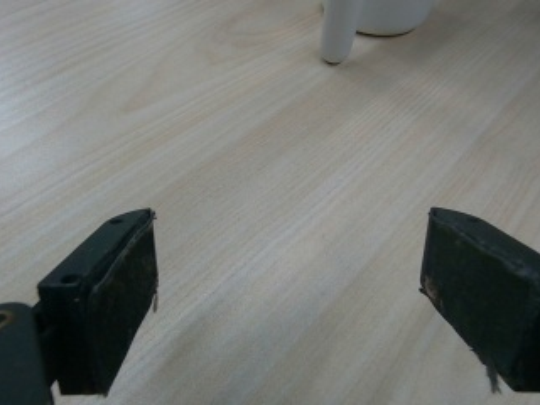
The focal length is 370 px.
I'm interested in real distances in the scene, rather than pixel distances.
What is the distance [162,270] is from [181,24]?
0.545 ft

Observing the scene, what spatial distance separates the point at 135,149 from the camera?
167 mm

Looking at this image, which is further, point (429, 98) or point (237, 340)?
point (429, 98)

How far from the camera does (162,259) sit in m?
0.137

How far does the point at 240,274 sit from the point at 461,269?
7.7 centimetres

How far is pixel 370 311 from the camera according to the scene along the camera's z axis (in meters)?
0.131

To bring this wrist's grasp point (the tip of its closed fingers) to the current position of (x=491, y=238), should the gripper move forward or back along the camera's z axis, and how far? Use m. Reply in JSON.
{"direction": "back", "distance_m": 0.036}

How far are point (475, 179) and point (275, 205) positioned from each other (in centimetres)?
9.4

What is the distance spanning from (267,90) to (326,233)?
90 mm

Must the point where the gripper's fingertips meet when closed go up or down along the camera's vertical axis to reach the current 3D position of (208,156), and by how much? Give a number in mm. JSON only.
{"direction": "up", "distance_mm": 29}

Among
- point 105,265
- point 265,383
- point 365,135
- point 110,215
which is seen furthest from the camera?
point 365,135

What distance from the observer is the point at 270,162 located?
16.8 centimetres

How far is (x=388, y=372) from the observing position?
120 millimetres

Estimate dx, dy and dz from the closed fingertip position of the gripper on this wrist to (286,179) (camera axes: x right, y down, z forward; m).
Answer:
(0.000, -0.018, 0.049)

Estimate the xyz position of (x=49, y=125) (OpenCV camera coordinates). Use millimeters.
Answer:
(-105, -37, 172)

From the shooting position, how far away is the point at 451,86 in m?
0.208

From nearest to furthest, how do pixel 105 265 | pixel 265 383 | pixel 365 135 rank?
pixel 105 265 < pixel 265 383 < pixel 365 135

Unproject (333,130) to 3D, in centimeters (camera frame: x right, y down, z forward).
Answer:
(3.1, -3.6, 18.2)

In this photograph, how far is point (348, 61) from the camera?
21.6 cm

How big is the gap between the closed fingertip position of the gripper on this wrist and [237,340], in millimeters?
43

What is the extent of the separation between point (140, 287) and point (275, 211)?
0.076 m

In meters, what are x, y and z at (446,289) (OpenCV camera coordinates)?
(0.042, 0.021, 0.088)

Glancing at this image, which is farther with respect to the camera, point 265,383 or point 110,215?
point 110,215

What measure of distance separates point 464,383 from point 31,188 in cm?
17.9

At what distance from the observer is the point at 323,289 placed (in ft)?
0.442

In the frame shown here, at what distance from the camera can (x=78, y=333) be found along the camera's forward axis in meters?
0.065
